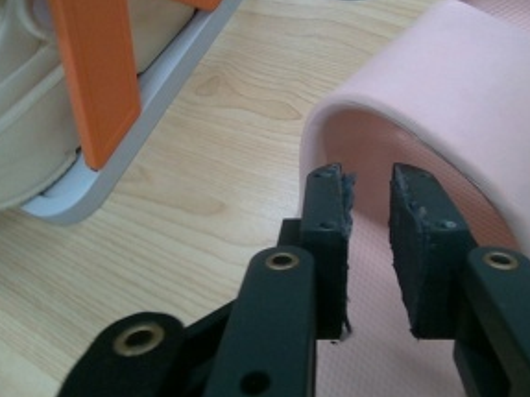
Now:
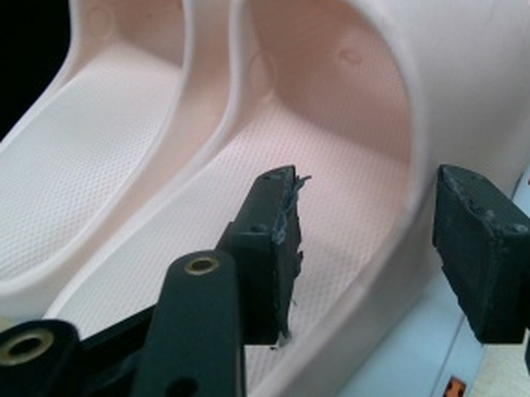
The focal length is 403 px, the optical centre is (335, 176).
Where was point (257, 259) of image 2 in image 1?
on the gripper
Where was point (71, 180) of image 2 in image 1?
out of view
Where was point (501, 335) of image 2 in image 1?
on the gripper
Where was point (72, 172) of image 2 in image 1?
out of view
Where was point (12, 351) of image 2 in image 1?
on the gripper
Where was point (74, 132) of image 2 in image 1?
out of view
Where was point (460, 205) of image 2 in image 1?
on the gripper
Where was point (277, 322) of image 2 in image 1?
on the gripper
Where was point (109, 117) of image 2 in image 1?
out of view
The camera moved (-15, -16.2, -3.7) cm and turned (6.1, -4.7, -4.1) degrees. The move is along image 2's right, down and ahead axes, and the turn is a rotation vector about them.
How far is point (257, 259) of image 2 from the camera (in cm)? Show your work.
Same point in image 1: it moves with the camera, so can't triangulate
Depth ≈ 7.3 cm
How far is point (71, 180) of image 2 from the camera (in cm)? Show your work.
Same point in image 1: out of view, so can't triangulate
Depth ≈ 20.0 cm
